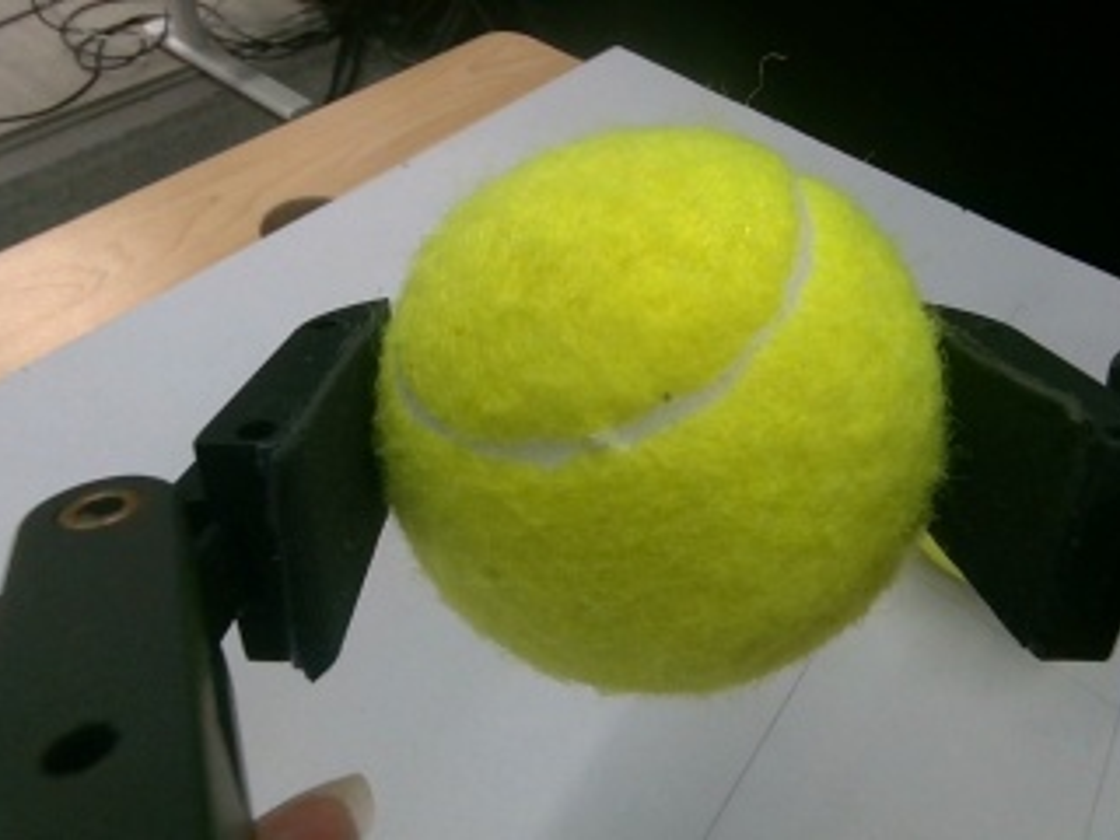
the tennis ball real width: 2.6 inches
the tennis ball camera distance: 2.9 inches
